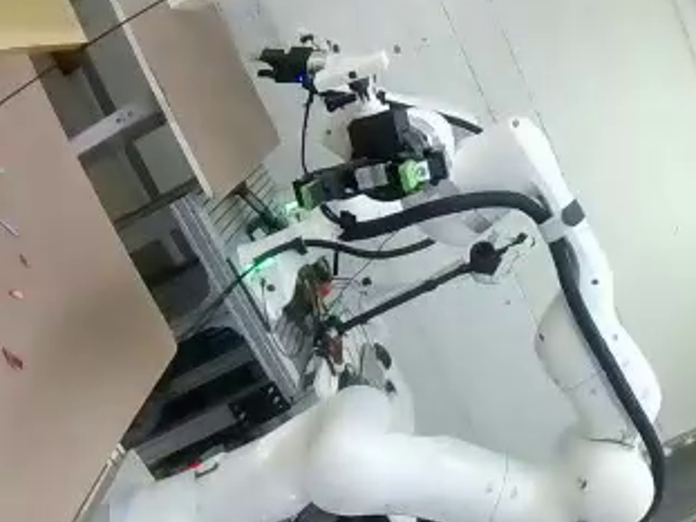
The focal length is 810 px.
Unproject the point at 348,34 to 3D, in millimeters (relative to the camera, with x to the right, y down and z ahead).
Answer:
(-16, -963, 3382)

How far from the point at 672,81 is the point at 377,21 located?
4.299 feet

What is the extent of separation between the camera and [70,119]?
3.212 metres

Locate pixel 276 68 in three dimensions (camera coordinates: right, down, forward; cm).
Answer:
(-19.9, -51.8, 214.8)

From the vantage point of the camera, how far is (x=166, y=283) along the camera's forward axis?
2.714 metres

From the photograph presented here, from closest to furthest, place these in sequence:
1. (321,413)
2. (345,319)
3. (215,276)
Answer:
1. (321,413)
2. (215,276)
3. (345,319)

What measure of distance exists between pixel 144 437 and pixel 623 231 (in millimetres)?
2322

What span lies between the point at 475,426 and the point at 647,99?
169.8 centimetres

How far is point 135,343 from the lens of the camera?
1.036 m

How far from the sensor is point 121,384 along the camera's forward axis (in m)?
0.948

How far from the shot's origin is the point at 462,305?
3546 millimetres

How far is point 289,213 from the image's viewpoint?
2691mm

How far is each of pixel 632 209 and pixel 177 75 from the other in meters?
2.254

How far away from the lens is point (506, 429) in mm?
3714

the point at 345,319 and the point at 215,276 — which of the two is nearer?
the point at 215,276

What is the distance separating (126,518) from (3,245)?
1.296 ft

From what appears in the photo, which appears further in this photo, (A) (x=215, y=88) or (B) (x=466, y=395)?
(B) (x=466, y=395)

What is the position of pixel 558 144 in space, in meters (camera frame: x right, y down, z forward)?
(0.906, -0.518, 3.441)

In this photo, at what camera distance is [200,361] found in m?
2.621

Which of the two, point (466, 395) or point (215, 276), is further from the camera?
point (466, 395)

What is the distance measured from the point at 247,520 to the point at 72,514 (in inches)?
11.71

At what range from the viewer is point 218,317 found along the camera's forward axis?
2057 millimetres

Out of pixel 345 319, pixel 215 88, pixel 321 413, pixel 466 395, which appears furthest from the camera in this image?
pixel 466 395
